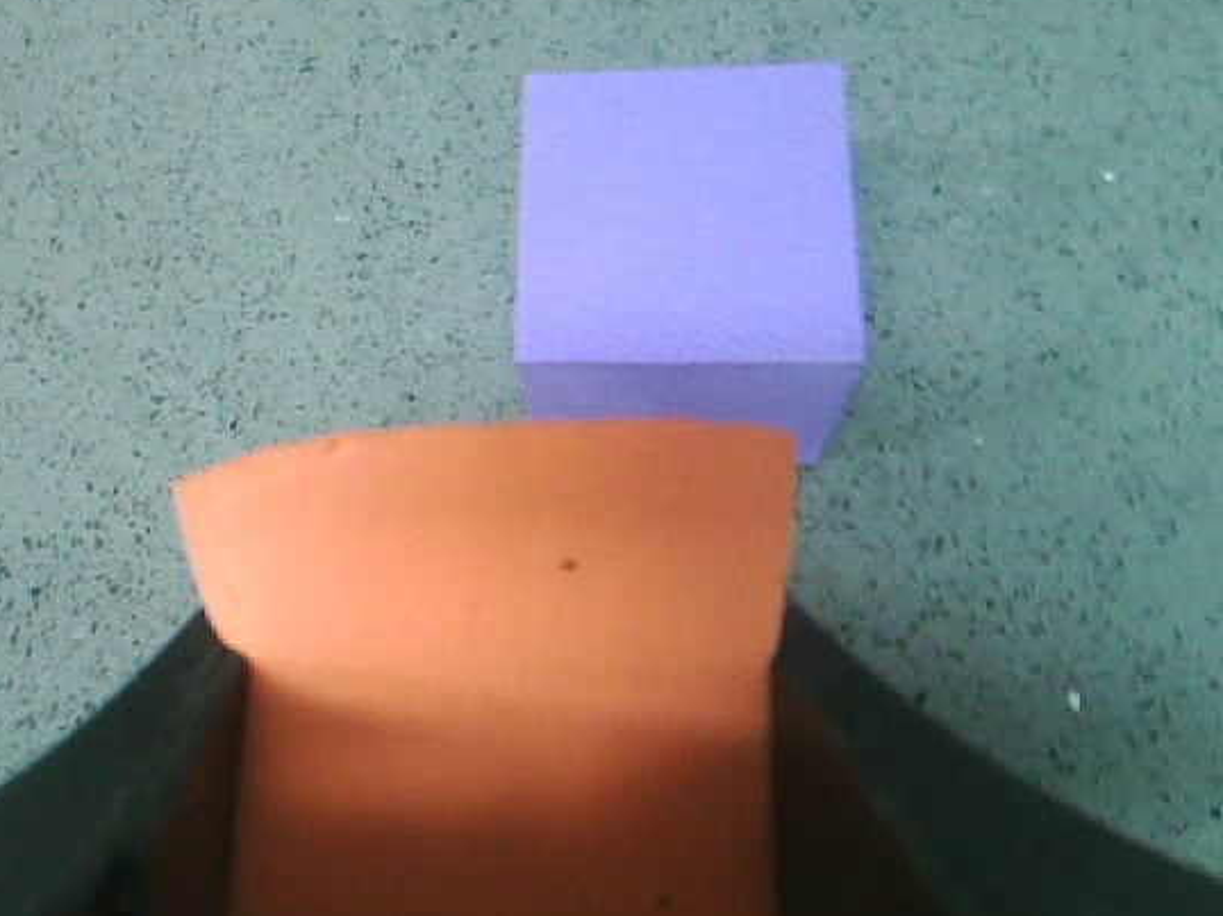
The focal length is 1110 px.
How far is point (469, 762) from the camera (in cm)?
9.7
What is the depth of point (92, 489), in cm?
26.3
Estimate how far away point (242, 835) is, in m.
0.10
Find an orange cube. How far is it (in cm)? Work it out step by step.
Pixel: (498, 662)
Edges: (248, 711), (769, 711)
Size in pixels = 769 - 248 = 521 px
True size ≈ 4.6 cm
Depth = focal length × true size / size in pixels = 1110 × 4.6 / 521 = 9.8 cm
